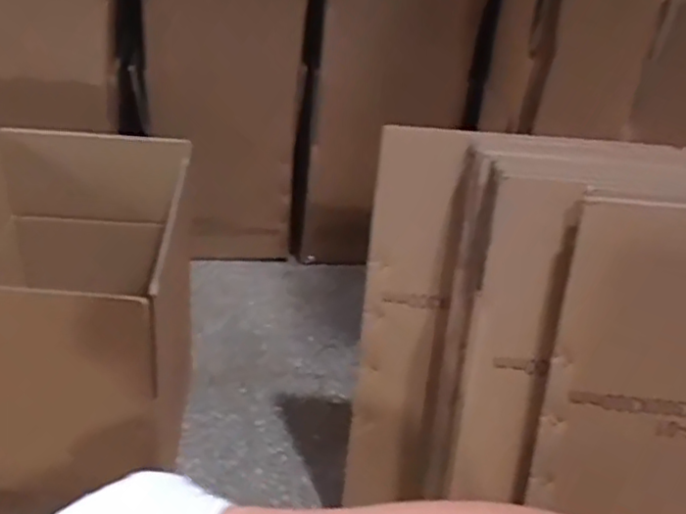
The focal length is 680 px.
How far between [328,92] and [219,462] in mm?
750

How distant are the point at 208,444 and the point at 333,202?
25.22 inches

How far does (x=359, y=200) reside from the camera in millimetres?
1542

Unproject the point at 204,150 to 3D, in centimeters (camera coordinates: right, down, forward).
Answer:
(-30.3, -23.3, 147.8)

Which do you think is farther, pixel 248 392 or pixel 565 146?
pixel 248 392

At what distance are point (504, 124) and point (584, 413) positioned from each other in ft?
2.390

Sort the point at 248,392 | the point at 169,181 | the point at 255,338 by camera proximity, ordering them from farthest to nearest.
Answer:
the point at 255,338 → the point at 248,392 → the point at 169,181

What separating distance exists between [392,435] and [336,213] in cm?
70.9

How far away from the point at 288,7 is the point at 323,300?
593mm

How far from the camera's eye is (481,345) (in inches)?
32.68

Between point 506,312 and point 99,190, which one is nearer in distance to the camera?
point 506,312

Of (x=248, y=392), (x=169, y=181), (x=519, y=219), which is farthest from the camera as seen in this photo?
(x=248, y=392)

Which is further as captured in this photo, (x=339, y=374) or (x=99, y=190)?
(x=339, y=374)

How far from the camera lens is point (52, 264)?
110.9 cm

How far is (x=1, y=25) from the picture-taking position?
3.797 feet

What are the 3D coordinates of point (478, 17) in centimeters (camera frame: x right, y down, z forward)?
(27.0, -48.4, 143.1)

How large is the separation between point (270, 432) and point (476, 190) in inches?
21.97

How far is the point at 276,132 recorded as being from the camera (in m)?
1.437

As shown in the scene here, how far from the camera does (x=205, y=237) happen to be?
1.538m

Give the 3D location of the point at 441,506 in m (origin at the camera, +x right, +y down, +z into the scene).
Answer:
(0.055, 0.141, 0.390)

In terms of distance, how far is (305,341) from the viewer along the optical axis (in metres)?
1.352

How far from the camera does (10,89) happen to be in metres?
1.215

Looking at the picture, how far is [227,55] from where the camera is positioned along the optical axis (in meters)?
1.431
